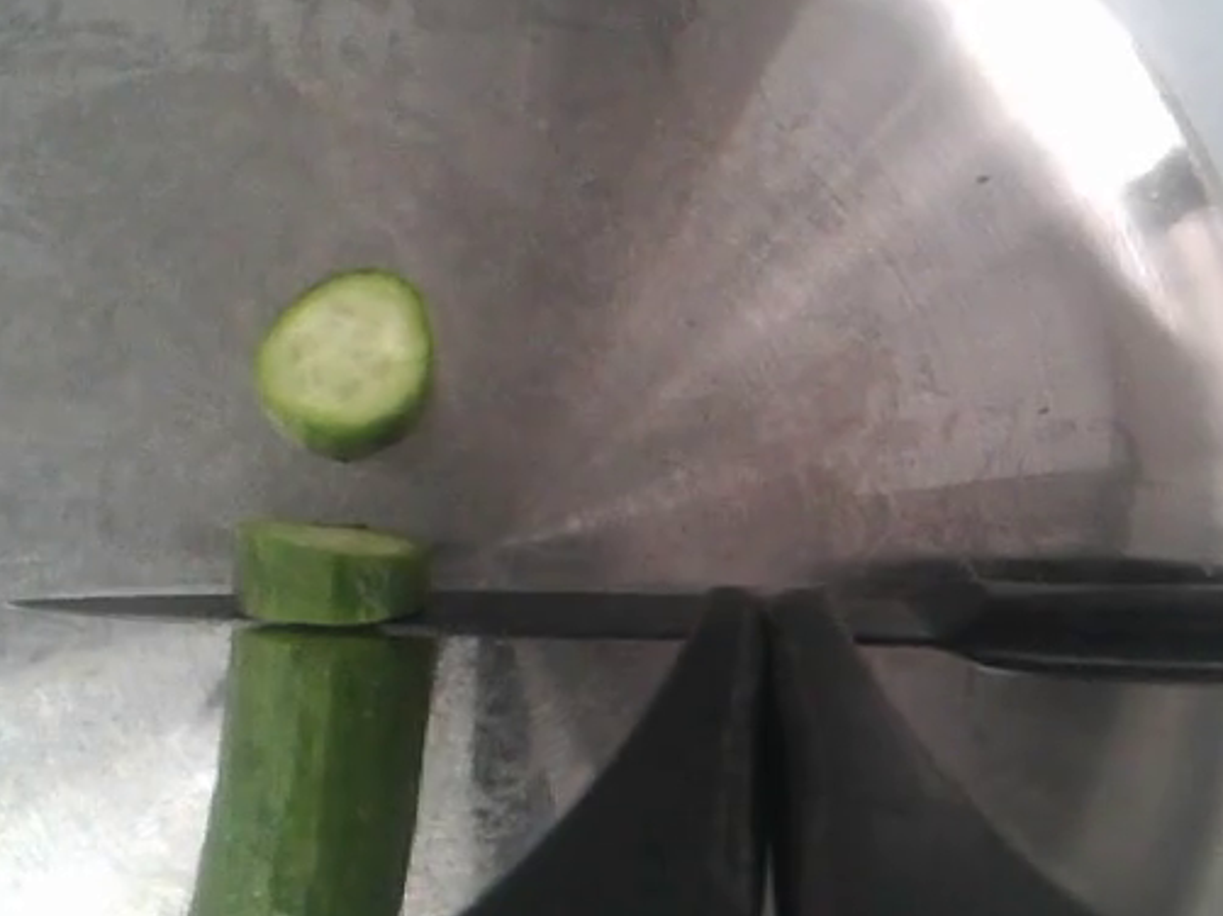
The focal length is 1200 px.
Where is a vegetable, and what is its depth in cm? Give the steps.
Location: (308, 807)
Edges: (214, 803), (412, 840)
Apparent size = √((412 - 214)² + (840 - 803)²) = 201 px
Actual size ≈ 2.2 cm
Distance from the camera = focal length · actual size / apparent size = 1200 · 2.2 / 201 = 13.1 cm
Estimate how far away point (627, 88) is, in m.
0.176
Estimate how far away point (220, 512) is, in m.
0.154
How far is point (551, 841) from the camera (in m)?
0.075
